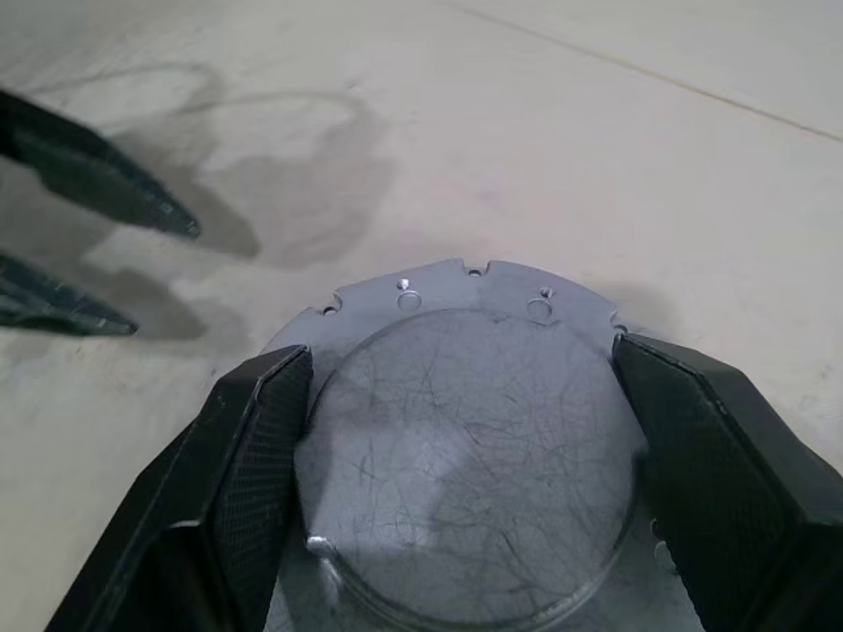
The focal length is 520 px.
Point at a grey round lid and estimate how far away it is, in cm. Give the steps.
Position in the image: (466, 453)
Edges: (297, 469), (632, 469)
Apparent size = 632 - 297 = 335 px
True size ≈ 5.7 cm
Distance = focal length * true size / apparent size = 520 * 5.7 / 335 = 8.8 cm
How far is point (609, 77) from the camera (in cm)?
20.3
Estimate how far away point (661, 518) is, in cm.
8.4
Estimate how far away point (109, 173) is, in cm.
13.8
